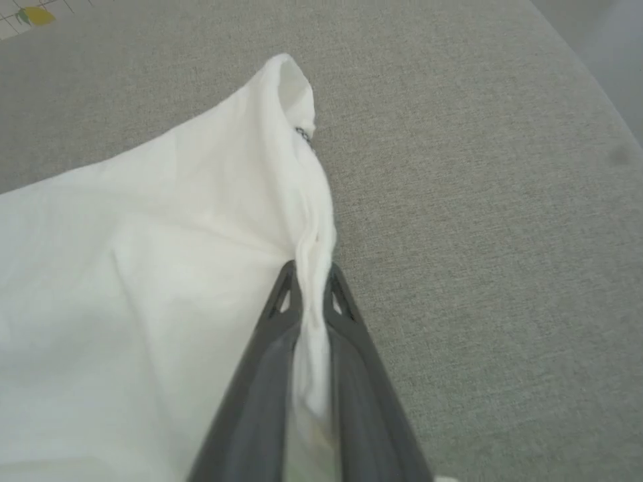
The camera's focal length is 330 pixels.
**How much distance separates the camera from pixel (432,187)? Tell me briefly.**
Along the camera's viewing axis, pixel (432,187) is 17.8 cm out.

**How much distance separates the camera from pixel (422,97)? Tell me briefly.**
Along the camera's viewing axis, pixel (422,97) is 20.4 cm out.

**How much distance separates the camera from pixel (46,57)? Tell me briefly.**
Along the camera's viewing axis, pixel (46,57) is 24.8 cm out.

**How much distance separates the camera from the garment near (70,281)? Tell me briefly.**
Along the camera's viewing axis, the garment near (70,281) is 16.1 cm out.

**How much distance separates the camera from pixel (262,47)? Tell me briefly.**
Along the camera's viewing axis, pixel (262,47) is 22.9 cm out.

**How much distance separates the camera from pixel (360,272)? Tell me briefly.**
Along the camera's viewing axis, pixel (360,272) is 16.3 cm out.

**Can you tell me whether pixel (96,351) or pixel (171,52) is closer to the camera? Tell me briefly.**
Checking pixel (96,351) against pixel (171,52), the one with less depth is pixel (96,351).

